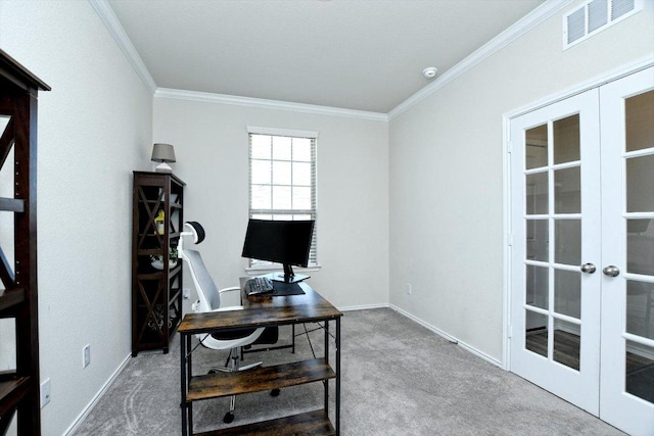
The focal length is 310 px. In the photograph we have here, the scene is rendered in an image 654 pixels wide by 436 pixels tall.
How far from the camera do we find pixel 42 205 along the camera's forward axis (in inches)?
62.4

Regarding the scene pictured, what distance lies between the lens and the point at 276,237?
2.64 meters

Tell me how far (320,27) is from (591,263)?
2606 millimetres

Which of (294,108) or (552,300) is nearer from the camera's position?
(552,300)

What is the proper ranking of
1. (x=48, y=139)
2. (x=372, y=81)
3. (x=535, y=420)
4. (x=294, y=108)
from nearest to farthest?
1. (x=48, y=139)
2. (x=535, y=420)
3. (x=372, y=81)
4. (x=294, y=108)

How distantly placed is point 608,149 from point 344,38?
2.08m

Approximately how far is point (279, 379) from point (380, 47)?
277 centimetres

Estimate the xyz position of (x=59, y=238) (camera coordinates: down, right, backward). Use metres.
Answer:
(0.11, -1.50, -1.74)

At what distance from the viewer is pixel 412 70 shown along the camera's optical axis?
3.24 m

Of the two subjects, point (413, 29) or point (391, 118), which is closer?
point (413, 29)

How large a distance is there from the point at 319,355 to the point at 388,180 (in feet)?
8.81

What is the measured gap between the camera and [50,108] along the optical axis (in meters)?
1.65

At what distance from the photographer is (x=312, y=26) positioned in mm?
2500

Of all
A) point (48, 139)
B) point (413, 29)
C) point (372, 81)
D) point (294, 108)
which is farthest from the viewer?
point (294, 108)

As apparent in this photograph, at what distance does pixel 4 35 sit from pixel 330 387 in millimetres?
2682

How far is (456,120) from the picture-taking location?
3.20 m

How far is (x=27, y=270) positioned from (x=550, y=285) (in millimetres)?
2934

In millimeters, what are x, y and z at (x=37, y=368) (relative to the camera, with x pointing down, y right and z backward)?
(494, -954, -1021)

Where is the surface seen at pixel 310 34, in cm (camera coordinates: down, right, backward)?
(-155, -14, -261)

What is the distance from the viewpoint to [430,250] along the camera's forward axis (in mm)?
3615

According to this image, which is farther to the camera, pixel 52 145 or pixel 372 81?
pixel 372 81

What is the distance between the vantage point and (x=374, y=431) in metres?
1.86

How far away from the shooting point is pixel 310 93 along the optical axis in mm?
3811
